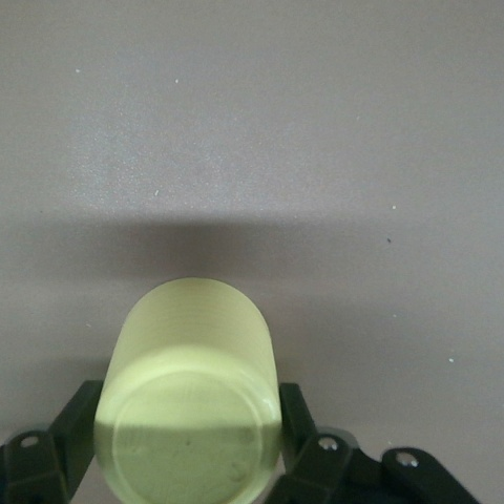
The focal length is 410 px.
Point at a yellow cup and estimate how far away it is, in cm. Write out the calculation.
Pixel: (189, 415)
Edges: (102, 391), (277, 391)
Size in pixels = 277 - 102 = 175 px
Physical size ≈ 5.5 cm
Distance from the camera = focal length * physical size / size in pixels = 410 * 5.5 / 175 = 12.9 cm
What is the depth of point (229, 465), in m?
0.122
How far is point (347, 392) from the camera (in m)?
0.203
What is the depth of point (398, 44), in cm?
19.2
